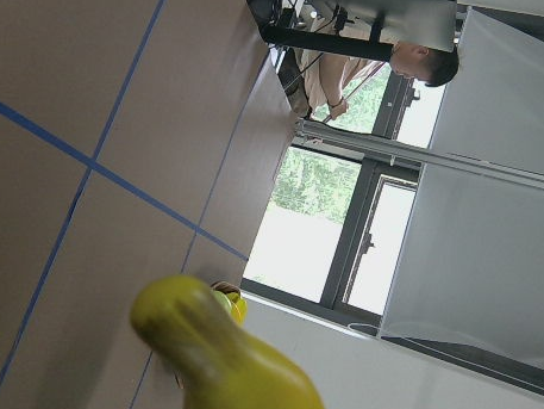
The z-distance from the camera to the point at column 360, row 372 is 2.46 m.
The depth of the point at column 231, row 42 is 0.96 m.
Of the point at column 296, row 124 and the point at column 437, row 222, the more distant from the viewpoint is the point at column 437, row 222.
Measured in 3D, the distance from the point at column 296, row 124 to the point at column 360, row 372 is 1.40 m.
The z-distance from the camera to the point at column 144, row 25 is 0.70 m.
In this image, the depth of the point at column 49, row 366 is roughly 0.72 m.
From the viewpoint of this photo, the point at column 438, row 376 is 2.43 m away.
Between the point at column 144, row 25 and the point at column 438, row 376, the distance is 2.17 m.
